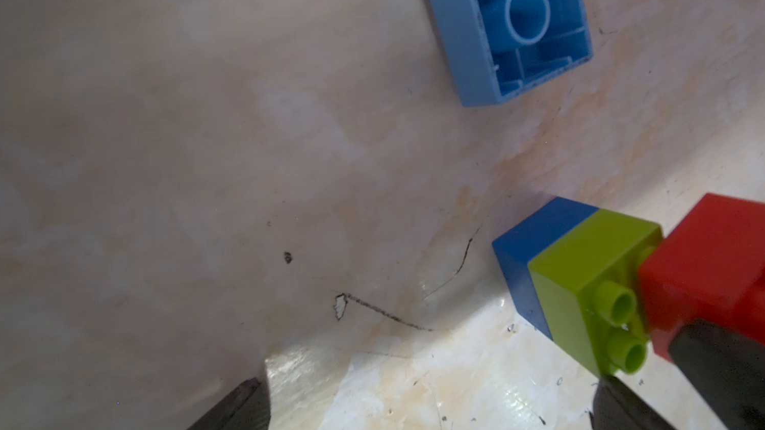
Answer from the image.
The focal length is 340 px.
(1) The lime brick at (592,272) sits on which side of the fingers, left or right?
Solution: Right.
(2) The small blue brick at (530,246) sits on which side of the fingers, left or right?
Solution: Right.
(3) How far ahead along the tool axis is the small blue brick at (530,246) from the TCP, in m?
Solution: ~0.030 metres.
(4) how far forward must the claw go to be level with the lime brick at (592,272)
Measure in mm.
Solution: ~11 millimetres.
